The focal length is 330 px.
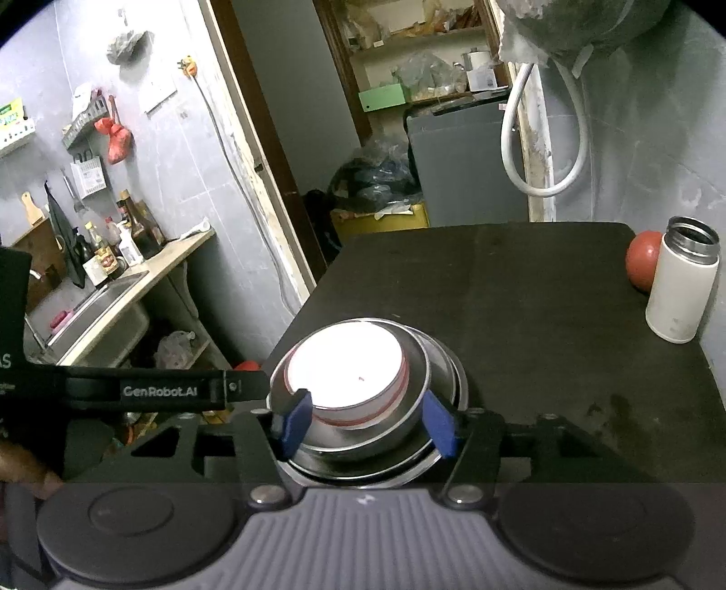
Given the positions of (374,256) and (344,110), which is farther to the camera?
(344,110)

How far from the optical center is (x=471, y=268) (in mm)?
425

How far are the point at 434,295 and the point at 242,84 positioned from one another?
0.824 m

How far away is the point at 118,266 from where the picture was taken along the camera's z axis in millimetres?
1018

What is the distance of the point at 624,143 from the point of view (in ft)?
1.179

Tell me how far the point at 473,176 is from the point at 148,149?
1114 millimetres

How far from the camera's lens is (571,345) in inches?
10.98

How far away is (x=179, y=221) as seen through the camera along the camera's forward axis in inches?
40.48

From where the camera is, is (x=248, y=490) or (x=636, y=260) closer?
(x=248, y=490)

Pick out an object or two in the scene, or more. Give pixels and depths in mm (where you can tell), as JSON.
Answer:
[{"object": "uncapped white flask", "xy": [680, 286]}, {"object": "steel plate", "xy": [456, 379], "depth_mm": 242}, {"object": "sink", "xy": [105, 291], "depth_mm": 933}, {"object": "steel bowl", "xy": [377, 431], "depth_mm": 212}]

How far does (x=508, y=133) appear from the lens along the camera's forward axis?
0.496 m

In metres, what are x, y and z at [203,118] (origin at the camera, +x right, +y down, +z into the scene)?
(-0.464, -0.539, 0.754)

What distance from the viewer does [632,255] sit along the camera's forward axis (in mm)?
287

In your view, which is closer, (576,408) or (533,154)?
(576,408)

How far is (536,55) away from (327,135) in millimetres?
1701

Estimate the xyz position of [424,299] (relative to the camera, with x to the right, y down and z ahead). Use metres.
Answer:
(0.068, -0.013, 0.400)

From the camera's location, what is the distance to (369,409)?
8.42 inches

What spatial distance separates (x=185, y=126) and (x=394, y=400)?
0.994 metres
